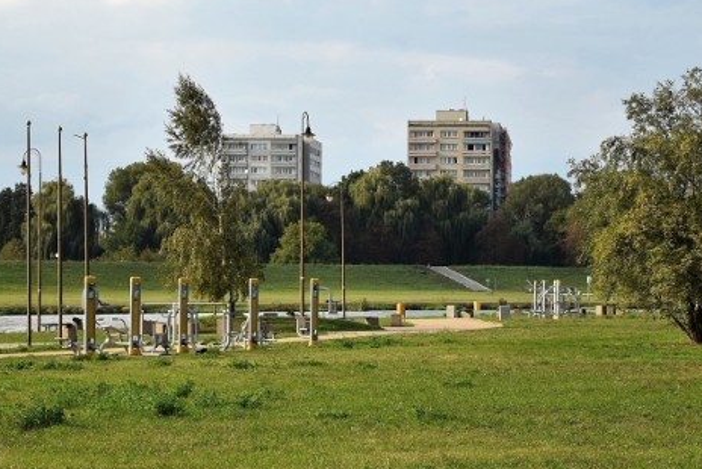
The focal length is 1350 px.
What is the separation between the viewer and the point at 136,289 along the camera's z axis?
3304cm

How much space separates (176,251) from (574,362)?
80.8 ft

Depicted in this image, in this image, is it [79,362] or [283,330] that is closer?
[79,362]

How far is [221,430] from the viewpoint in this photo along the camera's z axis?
15.3 meters

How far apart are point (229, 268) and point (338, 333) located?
5.08 meters

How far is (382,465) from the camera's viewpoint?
12.5m

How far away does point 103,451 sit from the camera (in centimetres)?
1340

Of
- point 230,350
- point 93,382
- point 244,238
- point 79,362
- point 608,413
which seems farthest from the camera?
point 244,238

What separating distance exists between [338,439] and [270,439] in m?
0.74

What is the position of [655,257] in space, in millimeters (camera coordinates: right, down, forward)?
(8001, 619, 35619)

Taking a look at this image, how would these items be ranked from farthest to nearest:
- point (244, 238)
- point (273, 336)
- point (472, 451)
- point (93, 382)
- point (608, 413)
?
point (244, 238)
point (273, 336)
point (93, 382)
point (608, 413)
point (472, 451)

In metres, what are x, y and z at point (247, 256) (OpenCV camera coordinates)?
(-3.91, 0.83, 50.61)

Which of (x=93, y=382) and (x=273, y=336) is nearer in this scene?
(x=93, y=382)

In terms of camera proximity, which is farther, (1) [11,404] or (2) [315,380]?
(2) [315,380]

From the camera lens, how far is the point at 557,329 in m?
49.6

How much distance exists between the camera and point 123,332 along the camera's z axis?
37789 mm

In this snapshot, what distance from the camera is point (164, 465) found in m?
12.4

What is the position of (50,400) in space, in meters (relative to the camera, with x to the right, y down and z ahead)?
(-4.22, 2.33, 18.75)

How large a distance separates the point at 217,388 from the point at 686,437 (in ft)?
29.6

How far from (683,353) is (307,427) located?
18.1 meters

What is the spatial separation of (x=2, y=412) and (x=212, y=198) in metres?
34.0

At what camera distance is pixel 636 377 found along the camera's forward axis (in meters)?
24.1

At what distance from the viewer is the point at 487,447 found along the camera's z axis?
14062mm
